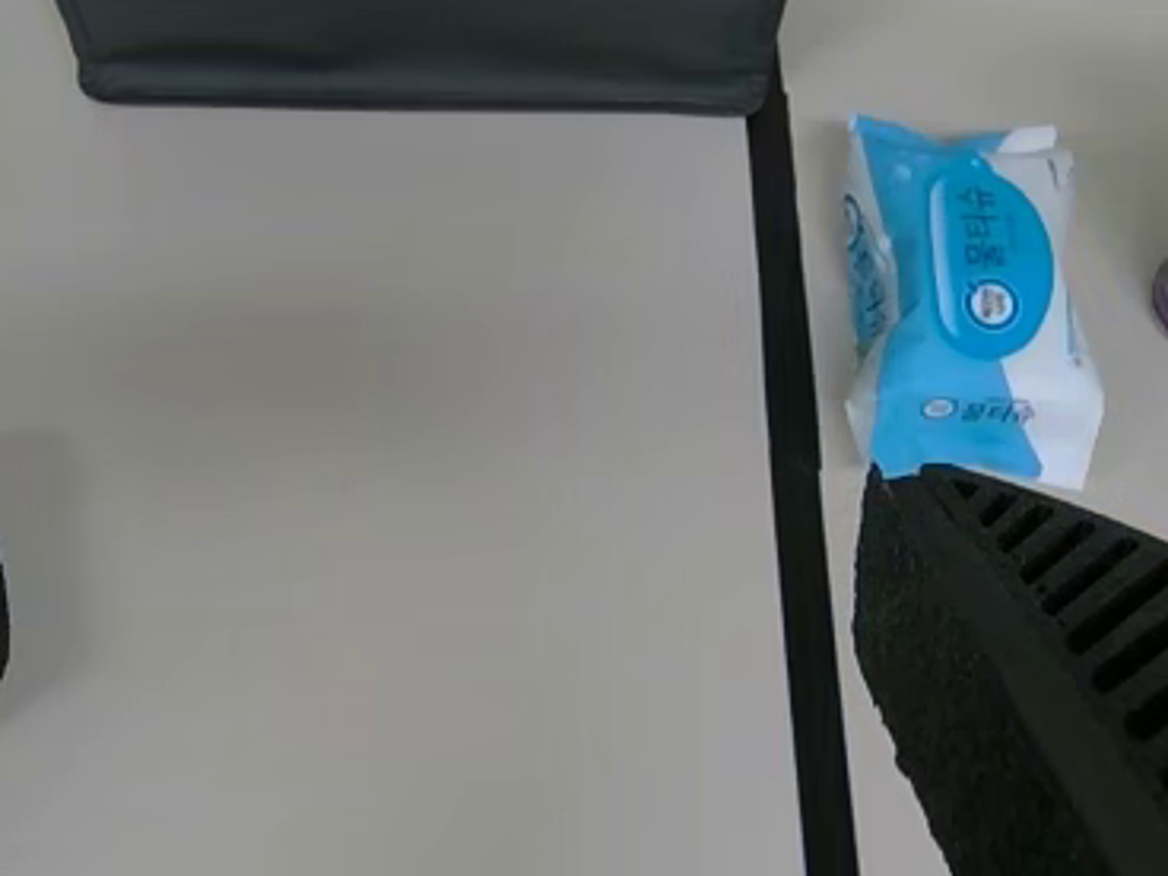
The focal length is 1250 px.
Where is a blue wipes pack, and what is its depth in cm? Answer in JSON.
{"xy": [979, 376], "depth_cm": 43.7}
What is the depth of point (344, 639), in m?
0.44
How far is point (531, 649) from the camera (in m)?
0.44
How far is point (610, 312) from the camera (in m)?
0.50
